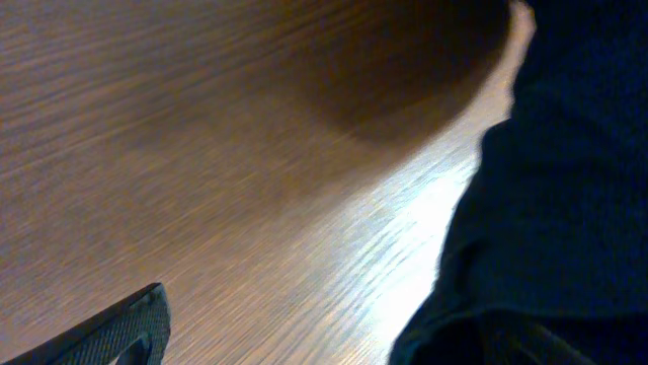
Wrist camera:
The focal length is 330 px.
Estimate the extra distance from the camera to point [373, 39] compared with point [240, 191]. Reply in plain English.
Roughly 51 mm.
What distance separates point [236, 331] from point [240, 191]? Reply in plain English.
About 76 mm, straight-line.
What depth would a depth sensor at the camera report for point [484, 129]? Reply in plain English.
Estimated at 276 mm.
At what distance from the camera does point [236, 331] appear? Reply in plain English.
Point [236, 331] sits about 178 mm away.
